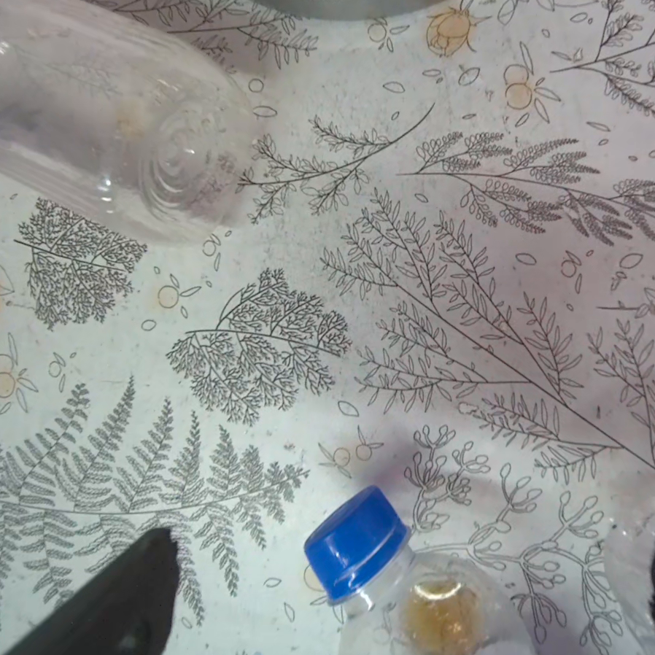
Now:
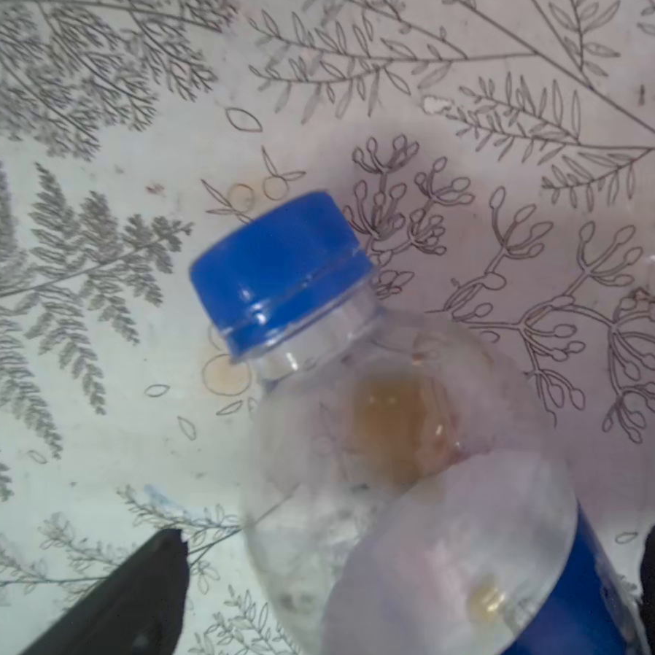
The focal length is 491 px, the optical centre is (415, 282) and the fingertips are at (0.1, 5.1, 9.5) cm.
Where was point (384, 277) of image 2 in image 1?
[428, 517]
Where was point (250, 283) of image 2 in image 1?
[344, 556]
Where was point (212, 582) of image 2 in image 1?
out of view
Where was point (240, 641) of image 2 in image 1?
out of view
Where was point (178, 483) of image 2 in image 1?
[278, 653]
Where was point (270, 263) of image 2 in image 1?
[358, 544]
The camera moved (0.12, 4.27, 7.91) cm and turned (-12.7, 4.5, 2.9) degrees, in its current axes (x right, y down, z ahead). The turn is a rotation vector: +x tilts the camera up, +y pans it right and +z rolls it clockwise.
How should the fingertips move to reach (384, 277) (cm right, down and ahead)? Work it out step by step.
Same point in image 1: (428, 517)
Lens distortion: small, but non-square pixels can throw off triangulation
Depth by eye ≈ 12.7 cm
Right of the camera = (x - centre x) × depth / focal length = (384 - 415) × 12.7 / 491 = -0.8 cm
Down from the camera = (y - centre y) × depth / focal length = (277 - 282) × 12.7 / 491 = -0.1 cm
Offset = (right, down, depth) - fingertips = (-0.8, -0.1, 12.7) - (0.1, 5.1, 9.5) = (-0.9, -5.2, 3.2) cm
Is that point where the fingertips would close? no
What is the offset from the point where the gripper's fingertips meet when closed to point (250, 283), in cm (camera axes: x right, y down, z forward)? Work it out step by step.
Same point in image 1: (344, 556)
Lens distortion: small, but non-square pixels can throw off triangulation
Depth by eye ≈ 8.2 cm
Right of the camera = (x - centre x) × depth / focal length = (250 - 415) × 8.2 / 491 = -2.8 cm
Down from the camera = (y - centre y) × depth / focal length = (283 - 282) × 8.2 / 491 = 0.0 cm
Offset = (right, down, depth) - fingertips = (-2.8, 0.0, 8.2) - (0.1, 5.1, 9.5) = (-2.9, -5.1, -1.3) cm
Is that point where the fingertips would close? no
